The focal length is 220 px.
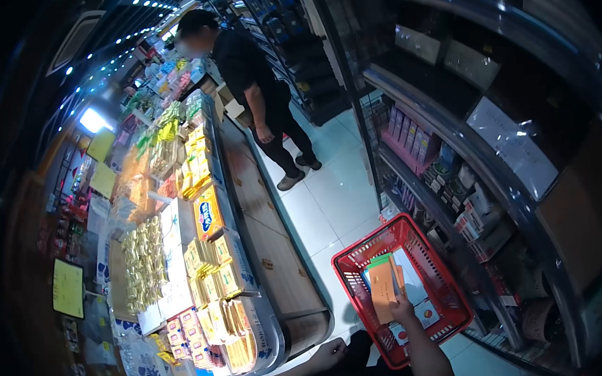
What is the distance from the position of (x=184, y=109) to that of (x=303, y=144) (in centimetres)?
113.0

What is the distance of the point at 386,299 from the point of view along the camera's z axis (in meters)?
0.629

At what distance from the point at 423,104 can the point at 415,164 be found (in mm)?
299

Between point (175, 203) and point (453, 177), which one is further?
point (175, 203)

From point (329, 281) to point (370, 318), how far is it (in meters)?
0.767

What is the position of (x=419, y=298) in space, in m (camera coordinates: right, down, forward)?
(0.466, 0.438, 0.671)

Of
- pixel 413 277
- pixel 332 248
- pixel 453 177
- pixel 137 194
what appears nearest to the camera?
pixel 453 177

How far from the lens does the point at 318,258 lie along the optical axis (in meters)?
1.433

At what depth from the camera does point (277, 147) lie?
1.434 metres

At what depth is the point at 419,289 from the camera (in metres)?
0.698

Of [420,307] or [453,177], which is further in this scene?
[420,307]

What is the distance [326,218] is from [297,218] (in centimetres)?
22.8

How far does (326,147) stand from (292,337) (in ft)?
4.936

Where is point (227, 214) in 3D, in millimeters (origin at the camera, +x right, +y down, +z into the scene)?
(-352, 124, 974)

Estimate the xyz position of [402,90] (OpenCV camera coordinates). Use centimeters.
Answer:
(20.3, -20.2, 37.0)

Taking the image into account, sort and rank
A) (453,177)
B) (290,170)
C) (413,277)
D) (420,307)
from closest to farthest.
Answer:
(453,177)
(420,307)
(413,277)
(290,170)

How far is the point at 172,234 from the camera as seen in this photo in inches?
33.37

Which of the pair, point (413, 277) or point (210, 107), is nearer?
point (413, 277)

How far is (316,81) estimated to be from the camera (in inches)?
67.38

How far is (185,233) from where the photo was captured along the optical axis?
2.772ft

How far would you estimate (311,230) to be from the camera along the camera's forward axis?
1.596 metres

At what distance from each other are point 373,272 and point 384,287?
9.6 centimetres

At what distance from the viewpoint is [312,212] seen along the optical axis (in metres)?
1.663
